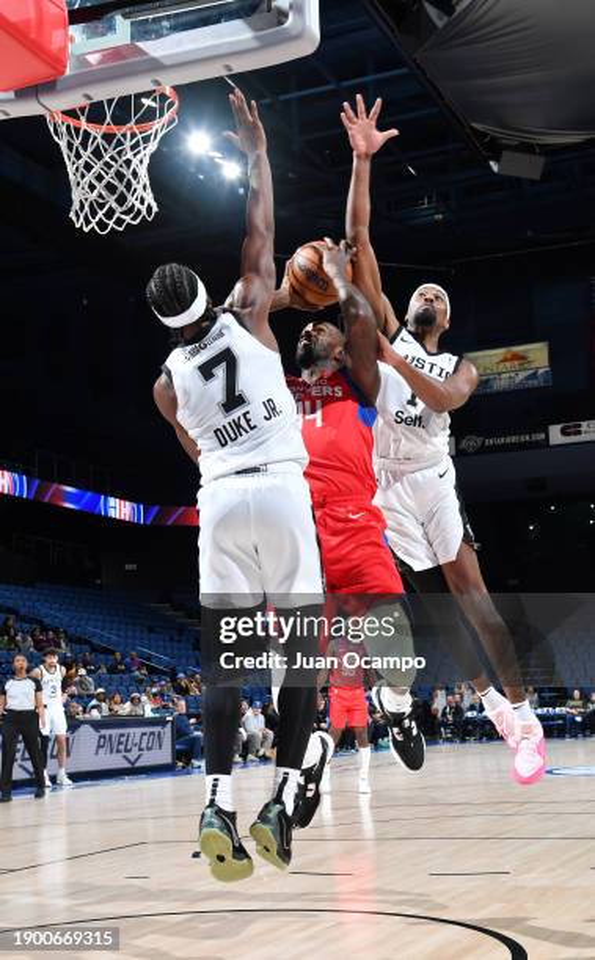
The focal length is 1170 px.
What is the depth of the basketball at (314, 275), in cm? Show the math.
Opposite edges: (302, 245), (316, 311)
True size ≈ 27.5 cm
Apparent size = √((316 − 302)² + (311 − 245)²) = 67 px
Depth = focal length × true size / apparent size = 1170 × 27.5 / 67 = 480.2 cm
